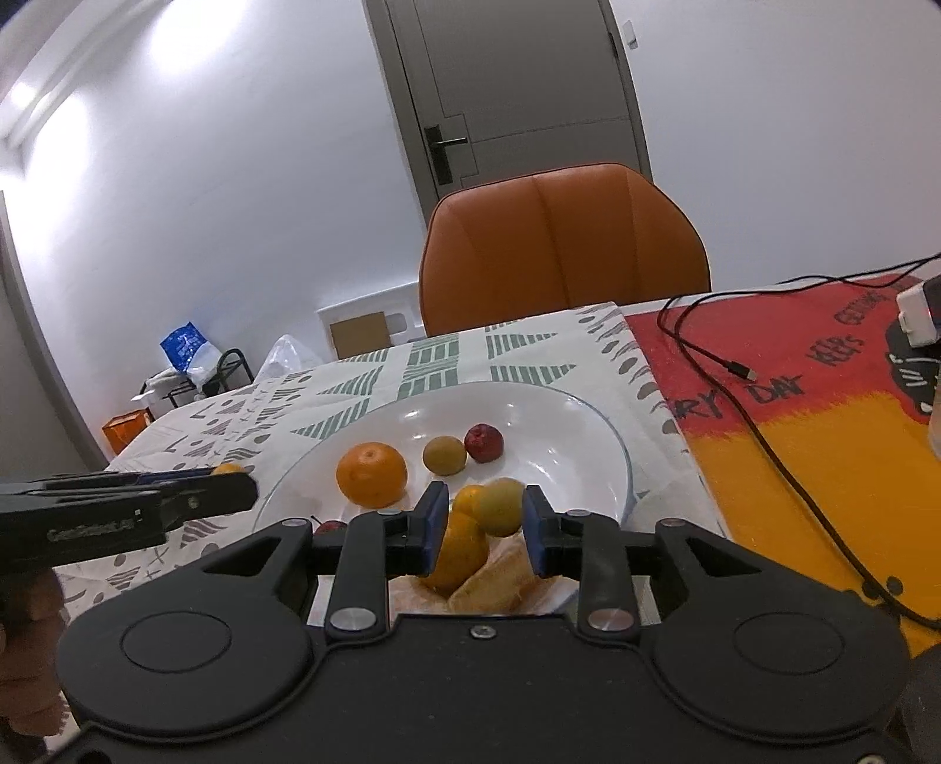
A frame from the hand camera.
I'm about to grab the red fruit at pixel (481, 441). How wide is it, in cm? Approximately 2.4 cm.
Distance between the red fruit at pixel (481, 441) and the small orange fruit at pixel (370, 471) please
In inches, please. Approximately 2.8 in.
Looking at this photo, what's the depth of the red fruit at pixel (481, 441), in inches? Approximately 10.8 in.
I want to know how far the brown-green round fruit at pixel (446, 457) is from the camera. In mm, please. Approximately 272 mm.
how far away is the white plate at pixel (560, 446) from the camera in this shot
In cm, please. Approximately 25.3 cm.
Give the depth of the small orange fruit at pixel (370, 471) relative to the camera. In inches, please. Approximately 10.0 in.
